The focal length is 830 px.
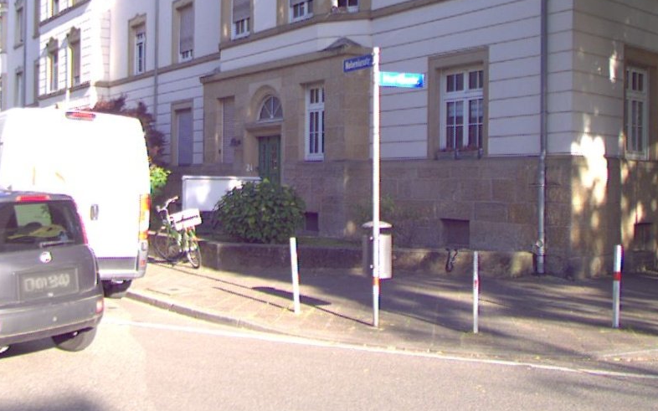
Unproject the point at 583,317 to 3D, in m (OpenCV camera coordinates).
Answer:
(2.94, 1.25, 10.09)

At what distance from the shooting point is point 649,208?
15781 millimetres

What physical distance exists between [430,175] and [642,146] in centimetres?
393

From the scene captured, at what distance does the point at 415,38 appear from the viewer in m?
16.9

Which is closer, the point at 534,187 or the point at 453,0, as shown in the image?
the point at 534,187

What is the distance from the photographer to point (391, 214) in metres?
15.8

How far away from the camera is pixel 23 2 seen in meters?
39.2

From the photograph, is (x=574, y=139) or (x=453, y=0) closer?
(x=574, y=139)

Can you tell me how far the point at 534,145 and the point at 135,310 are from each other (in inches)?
301

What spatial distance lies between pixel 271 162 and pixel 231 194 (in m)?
4.86

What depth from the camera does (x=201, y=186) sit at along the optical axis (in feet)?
59.1

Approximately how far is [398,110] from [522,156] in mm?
3402

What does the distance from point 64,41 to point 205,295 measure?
79.1 feet

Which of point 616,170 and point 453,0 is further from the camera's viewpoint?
point 453,0

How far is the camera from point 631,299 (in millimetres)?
11554

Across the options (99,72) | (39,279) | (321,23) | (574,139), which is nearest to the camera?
(39,279)

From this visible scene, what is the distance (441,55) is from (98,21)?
18.0 metres

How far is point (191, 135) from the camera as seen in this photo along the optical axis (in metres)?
25.2

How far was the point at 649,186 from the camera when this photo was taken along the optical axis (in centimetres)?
1573

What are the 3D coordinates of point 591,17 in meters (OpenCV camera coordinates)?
(4.34, -3.02, 14.24)

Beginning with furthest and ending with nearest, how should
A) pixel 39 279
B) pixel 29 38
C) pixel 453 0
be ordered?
1. pixel 29 38
2. pixel 453 0
3. pixel 39 279

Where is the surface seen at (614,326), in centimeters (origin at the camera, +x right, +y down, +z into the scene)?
(312, 128, 960)

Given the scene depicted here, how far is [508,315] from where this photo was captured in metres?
10.2
